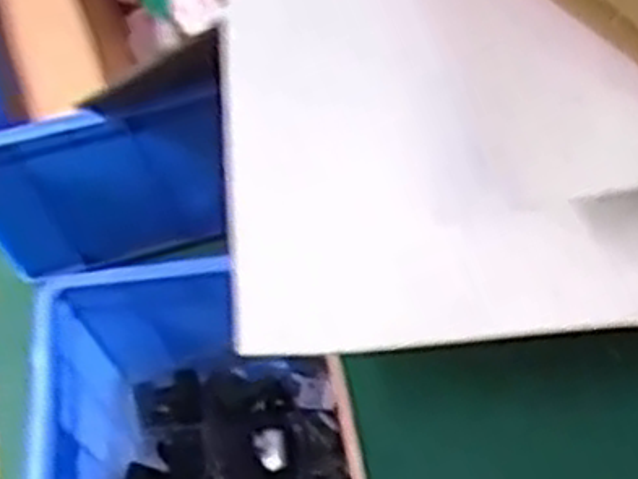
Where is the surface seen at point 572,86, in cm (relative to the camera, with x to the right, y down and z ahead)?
(13.3, -8.1, 58.3)

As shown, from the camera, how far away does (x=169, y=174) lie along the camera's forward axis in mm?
1285

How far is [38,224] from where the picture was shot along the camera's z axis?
134.8 centimetres

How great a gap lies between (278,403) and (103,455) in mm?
182

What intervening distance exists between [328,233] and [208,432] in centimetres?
41.0

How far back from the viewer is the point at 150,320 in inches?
46.85

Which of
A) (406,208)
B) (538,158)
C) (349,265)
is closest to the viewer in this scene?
(538,158)

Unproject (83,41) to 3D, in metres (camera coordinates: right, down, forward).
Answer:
(-0.294, -0.252, 1.564)

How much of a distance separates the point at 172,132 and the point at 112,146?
0.068 metres

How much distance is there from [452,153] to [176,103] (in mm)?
512

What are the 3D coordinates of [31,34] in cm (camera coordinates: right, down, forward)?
(-35.6, -25.6, 155.8)

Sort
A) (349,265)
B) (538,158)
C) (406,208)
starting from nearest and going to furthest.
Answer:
(538,158) → (406,208) → (349,265)

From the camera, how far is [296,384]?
122.3cm

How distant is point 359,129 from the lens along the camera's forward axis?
2.569 feet

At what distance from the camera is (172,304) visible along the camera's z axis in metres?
1.180

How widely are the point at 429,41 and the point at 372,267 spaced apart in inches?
9.23

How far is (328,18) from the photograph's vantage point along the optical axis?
0.717m

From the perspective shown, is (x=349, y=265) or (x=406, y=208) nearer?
(x=406, y=208)

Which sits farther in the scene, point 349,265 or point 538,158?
point 349,265

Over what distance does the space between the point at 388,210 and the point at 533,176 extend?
183 millimetres

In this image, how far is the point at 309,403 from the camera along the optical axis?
1228mm

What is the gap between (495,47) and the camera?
0.607m

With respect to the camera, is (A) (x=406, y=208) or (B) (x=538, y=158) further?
(A) (x=406, y=208)
